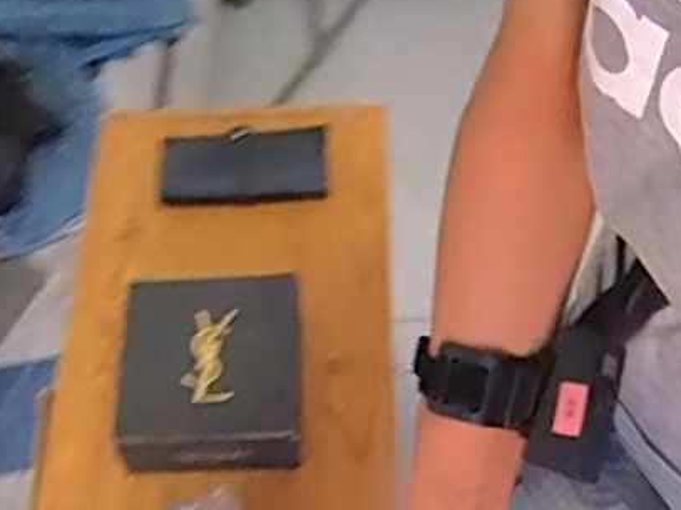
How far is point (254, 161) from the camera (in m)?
0.922
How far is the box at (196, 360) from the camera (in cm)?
79.8
